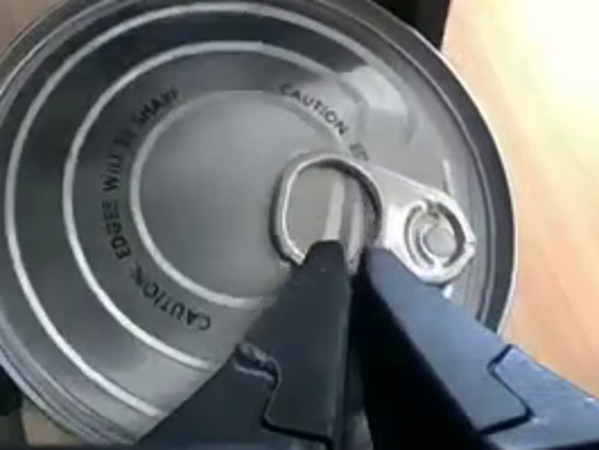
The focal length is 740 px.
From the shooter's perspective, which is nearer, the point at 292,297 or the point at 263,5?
the point at 292,297

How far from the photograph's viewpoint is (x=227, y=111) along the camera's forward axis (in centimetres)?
11.2

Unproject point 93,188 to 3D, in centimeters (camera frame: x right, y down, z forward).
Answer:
(-3.0, -0.5, 10.6)

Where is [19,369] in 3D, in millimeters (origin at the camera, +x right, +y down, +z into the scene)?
(-38, 19, 101)

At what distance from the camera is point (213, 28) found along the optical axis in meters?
0.113

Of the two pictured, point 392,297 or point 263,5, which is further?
point 263,5

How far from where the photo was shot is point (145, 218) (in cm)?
10.7

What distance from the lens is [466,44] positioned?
0.550 ft

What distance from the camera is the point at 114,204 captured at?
0.106 metres

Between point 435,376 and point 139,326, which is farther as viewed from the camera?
point 139,326

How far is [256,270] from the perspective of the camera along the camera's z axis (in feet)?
0.357

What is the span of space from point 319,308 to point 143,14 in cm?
5.5

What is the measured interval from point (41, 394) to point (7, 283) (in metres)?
0.016

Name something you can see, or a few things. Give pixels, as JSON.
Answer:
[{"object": "pull-ring", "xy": [322, 206]}]

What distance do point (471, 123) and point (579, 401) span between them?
0.204 feet

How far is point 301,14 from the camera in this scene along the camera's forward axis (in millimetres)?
116

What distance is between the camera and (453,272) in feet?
0.365

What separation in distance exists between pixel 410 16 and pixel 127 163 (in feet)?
0.205
